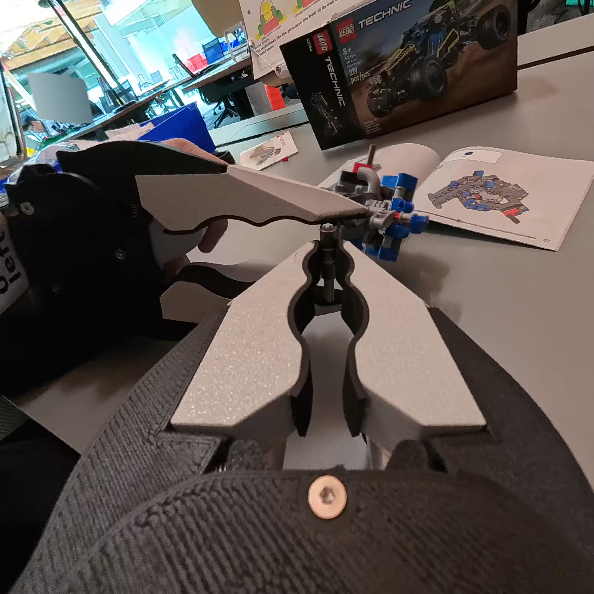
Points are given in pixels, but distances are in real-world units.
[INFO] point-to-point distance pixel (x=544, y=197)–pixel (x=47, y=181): 30.0 cm
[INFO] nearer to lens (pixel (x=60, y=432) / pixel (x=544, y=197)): pixel (x=544, y=197)
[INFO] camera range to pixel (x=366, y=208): 14.3 cm
